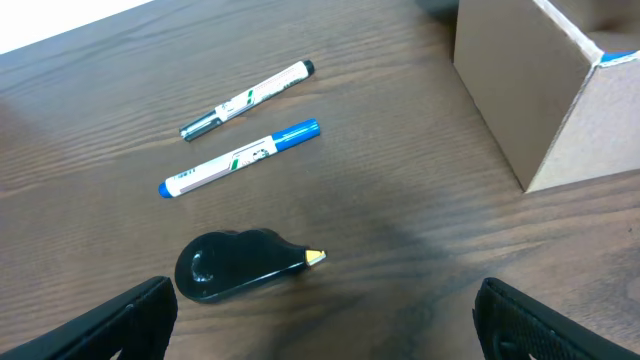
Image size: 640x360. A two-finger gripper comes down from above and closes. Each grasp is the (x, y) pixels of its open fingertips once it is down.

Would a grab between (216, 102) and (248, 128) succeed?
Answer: Yes

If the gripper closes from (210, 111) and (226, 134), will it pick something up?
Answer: Yes

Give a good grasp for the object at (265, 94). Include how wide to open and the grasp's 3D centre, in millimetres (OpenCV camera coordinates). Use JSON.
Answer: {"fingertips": [[252, 84], [267, 113]], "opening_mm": 51, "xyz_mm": [-60, -78, 309]}

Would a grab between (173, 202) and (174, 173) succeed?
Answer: No

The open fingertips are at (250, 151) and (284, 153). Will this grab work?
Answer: No

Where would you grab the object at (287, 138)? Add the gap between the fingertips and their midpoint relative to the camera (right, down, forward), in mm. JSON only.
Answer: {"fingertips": [[250, 135], [259, 181]], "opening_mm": 53, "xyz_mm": [-56, -19, 268]}

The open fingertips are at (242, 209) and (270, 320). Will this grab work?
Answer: Yes

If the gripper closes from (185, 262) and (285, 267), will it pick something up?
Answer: No

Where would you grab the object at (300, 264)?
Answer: [[248, 220], [258, 308]]

